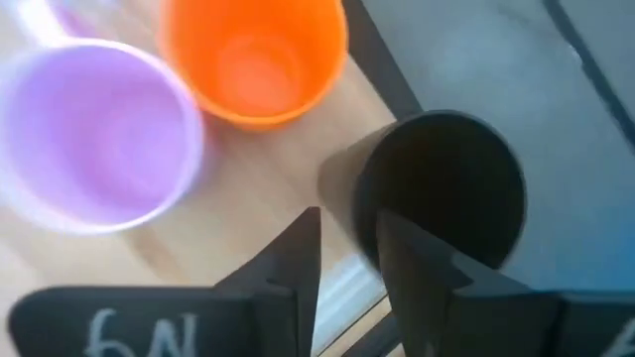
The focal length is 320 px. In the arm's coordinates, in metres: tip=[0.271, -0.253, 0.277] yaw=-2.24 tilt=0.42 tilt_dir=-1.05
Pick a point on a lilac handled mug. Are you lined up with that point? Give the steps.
Lilac handled mug: pixel (102, 133)
Where the gripper would land: (304, 210)
Offset right in the picture ≈ -0.127 m
Offset up in the picture ≈ 0.049 m
Picture right, in the arm's axes = (cos(yaw), sin(yaw)) = (cos(-2.24), sin(-2.24)) = (-0.620, -0.784)
Picture up, in the arm's axes = (-sin(yaw), cos(yaw)) = (0.784, -0.620)
Move = offset right * picture right + offset up * picture up = -0.127 * (-0.620, -0.784) + 0.049 * (0.784, -0.620) = (0.117, 0.069) m
New position = tip + move = (0.271, -0.253) + (0.117, 0.069) = (0.388, -0.184) m
Length of the move = sqrt(0.117^2 + 0.069^2) = 0.136 m
Lined up (within 0.02 m)? 0.136 >= 0.02, so no
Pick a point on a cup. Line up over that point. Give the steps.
Cup: pixel (254, 51)
Where the gripper would land: (304, 210)
Offset right in the picture ≈ -0.037 m
Offset up in the picture ≈ 0.112 m
Picture right, in the arm's axes = (cos(yaw), sin(yaw)) = (cos(-2.24), sin(-2.24)) = (-0.620, -0.784)
Picture up, in the arm's axes = (-sin(yaw), cos(yaw)) = (0.784, -0.620)
Move = offset right * picture right + offset up * picture up = -0.037 * (-0.620, -0.784) + 0.112 * (0.784, -0.620) = (0.111, -0.040) m
New position = tip + move = (0.271, -0.253) + (0.111, -0.040) = (0.382, -0.293) m
Length of the move = sqrt(0.111^2 + (-0.040)^2) = 0.118 m
Lined up before the move (within 0.02 m)? 0.118 >= 0.02, so no
